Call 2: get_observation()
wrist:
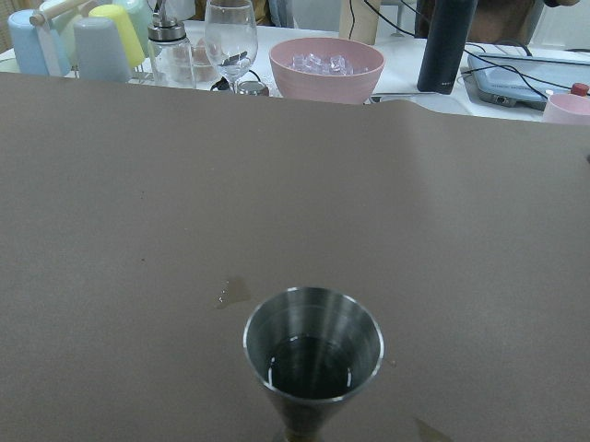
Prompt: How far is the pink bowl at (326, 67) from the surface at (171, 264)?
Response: approx. 0.549m

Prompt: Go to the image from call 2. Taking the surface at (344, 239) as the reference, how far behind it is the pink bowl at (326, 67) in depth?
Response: approx. 0.399m

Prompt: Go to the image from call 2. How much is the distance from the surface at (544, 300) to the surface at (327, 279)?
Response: approx. 0.160m

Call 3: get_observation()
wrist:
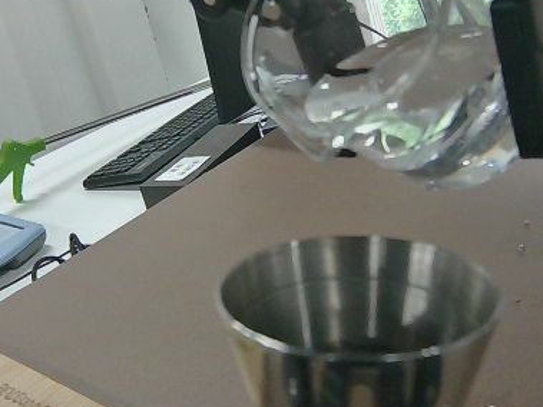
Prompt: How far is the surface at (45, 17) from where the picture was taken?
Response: approx. 2.521m

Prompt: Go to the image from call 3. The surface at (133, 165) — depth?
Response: approx. 1.162m

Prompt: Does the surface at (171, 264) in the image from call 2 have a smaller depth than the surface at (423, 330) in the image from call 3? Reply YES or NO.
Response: NO

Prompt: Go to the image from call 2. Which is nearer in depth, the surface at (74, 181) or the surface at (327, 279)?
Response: the surface at (327, 279)

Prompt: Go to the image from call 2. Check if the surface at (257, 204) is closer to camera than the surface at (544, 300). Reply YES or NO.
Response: NO

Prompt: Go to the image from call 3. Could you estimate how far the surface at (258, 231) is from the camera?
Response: approx. 0.661m

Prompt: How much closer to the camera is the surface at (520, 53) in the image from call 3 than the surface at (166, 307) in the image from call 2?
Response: 0.153m

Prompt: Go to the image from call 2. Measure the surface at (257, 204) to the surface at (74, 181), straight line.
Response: approx. 0.178m

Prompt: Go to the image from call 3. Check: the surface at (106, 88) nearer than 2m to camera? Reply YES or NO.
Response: NO

